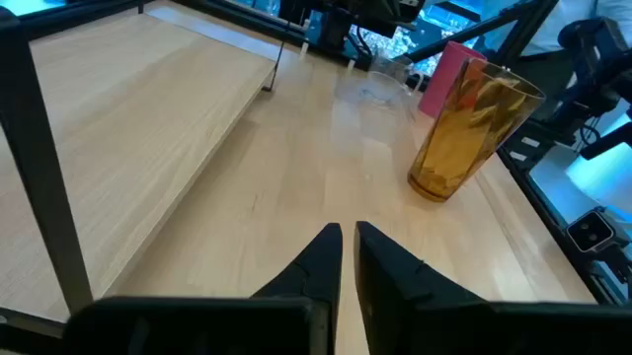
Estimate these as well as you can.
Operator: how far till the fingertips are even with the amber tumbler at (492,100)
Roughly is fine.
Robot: 23 centimetres
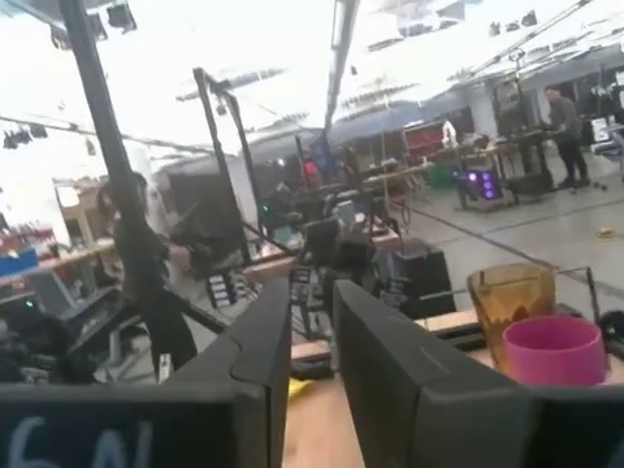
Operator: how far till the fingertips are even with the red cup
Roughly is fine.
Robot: 21 centimetres
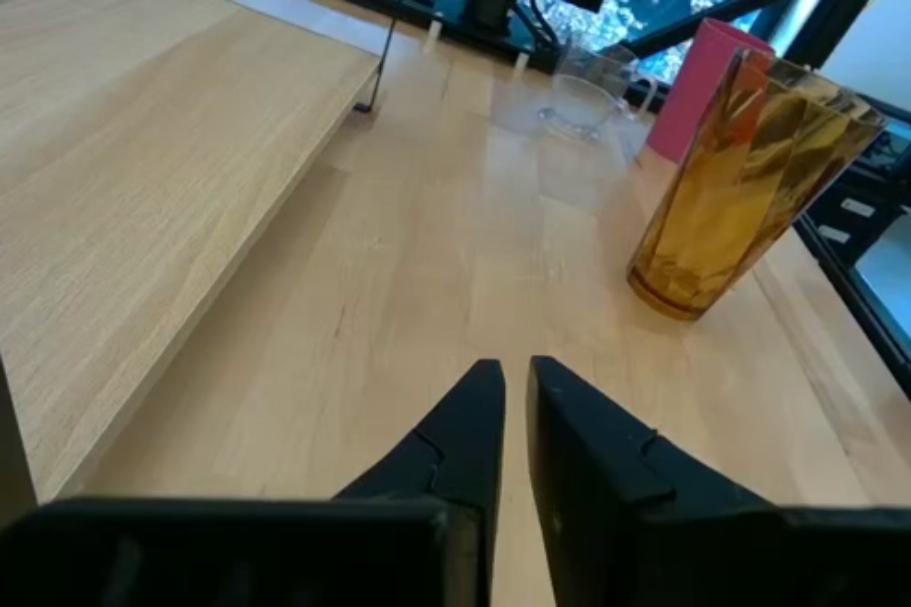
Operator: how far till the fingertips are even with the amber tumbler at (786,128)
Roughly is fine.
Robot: 23 centimetres
